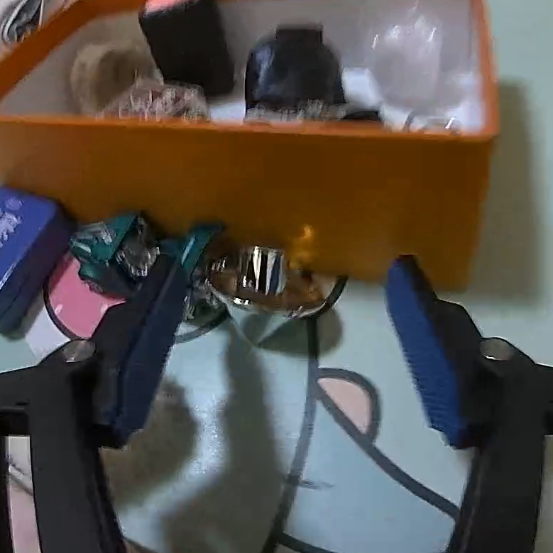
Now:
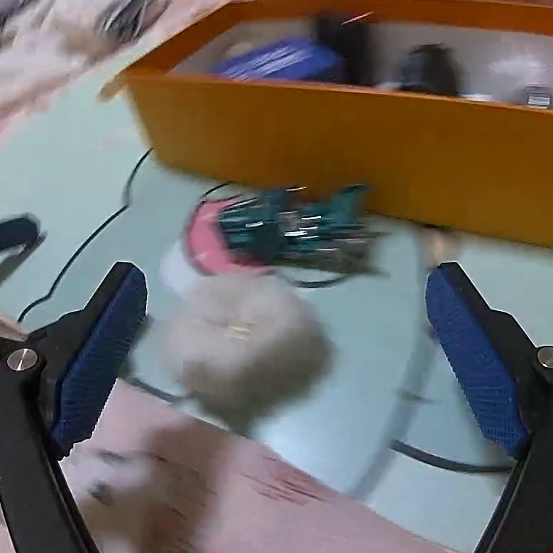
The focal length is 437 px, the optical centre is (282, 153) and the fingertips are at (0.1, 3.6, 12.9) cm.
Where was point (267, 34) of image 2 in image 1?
[124, 30]
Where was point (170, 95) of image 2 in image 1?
[1, 136]
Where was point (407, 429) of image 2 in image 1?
[298, 521]
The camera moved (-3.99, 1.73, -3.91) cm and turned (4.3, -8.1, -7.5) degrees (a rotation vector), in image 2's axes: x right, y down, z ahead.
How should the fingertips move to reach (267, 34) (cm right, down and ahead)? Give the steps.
Match in image 1: (124, 30)
Lens distortion: too large to triangulate
Depth by eye ≈ 31.2 cm
Right of the camera ≈ -1.1 cm
Down from the camera ≈ -8.7 cm
From the fingertips = (right, down, depth) - fingertips = (-1.1, -8.7, 31.2) - (0.1, 3.6, 12.9) = (-1.2, -12.3, 18.3) cm
Between the fingers? no
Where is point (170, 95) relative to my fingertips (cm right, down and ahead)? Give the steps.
Match in image 1: (1, 136)
Lens distortion: too large to triangulate
Depth by eye ≈ 21.7 cm
Right of the camera ≈ -5.7 cm
Down from the camera ≈ -3.0 cm
From the fingertips = (right, down, depth) - fingertips = (-5.7, -3.0, 21.7) - (0.1, 3.6, 12.9) = (-5.8, -6.6, 8.8) cm
Between the fingers? no
